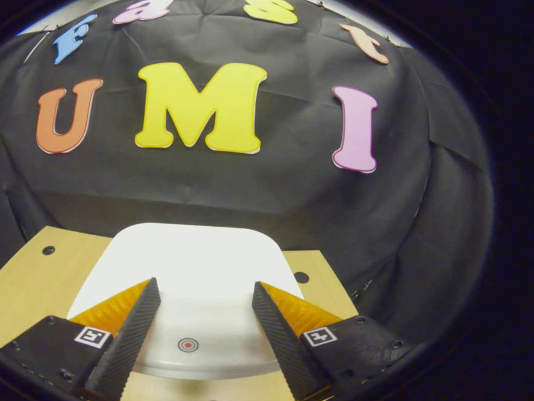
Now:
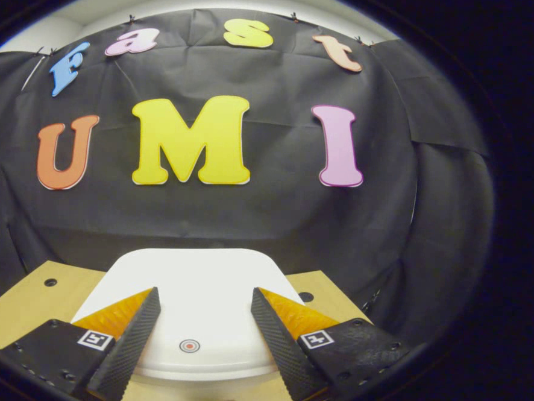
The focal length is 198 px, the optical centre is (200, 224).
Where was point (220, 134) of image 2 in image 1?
[232, 100]
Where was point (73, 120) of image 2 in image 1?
[75, 85]
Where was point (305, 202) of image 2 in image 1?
[313, 180]
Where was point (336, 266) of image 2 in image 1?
[335, 249]
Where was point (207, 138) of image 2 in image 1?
[217, 104]
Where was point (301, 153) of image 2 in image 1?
[316, 130]
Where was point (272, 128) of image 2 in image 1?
[289, 101]
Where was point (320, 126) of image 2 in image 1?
[340, 107]
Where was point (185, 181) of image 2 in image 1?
[191, 146]
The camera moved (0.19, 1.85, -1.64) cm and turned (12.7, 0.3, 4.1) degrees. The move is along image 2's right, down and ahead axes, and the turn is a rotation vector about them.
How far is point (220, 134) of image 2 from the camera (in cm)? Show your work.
Same point in image 1: (232, 100)
Lens distortion: too large to triangulate
Estimated depth ≈ 46.7 cm
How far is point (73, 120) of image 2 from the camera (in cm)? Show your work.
Same point in image 1: (75, 85)
Lens distortion: too large to triangulate
Estimated depth ≈ 48.2 cm
